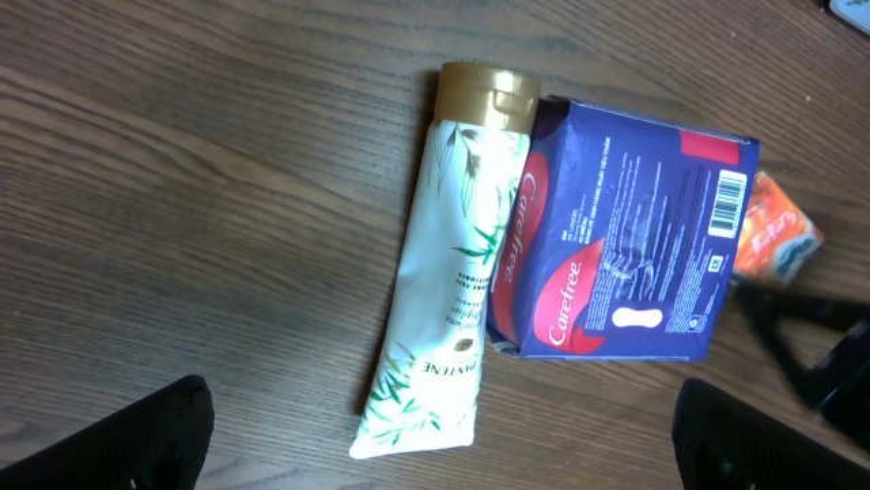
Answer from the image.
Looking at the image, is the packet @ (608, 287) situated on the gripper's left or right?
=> Hmm, right.
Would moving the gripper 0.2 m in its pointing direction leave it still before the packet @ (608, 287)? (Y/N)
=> N
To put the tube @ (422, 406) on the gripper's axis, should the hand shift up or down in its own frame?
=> To aim directly at the tube @ (422, 406), the end effector must shift, in its own frame, down.
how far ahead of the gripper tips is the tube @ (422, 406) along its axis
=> Around 9.9 cm forward.
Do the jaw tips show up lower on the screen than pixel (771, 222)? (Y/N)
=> Y.
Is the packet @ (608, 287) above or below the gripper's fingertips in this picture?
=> The packet @ (608, 287) appears above the gripper's fingertips in the picture.
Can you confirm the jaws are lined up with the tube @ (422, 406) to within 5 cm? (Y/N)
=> N
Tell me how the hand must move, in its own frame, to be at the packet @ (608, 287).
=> Shift 8.2 cm right, 3.8 cm down and 11.0 cm forward.
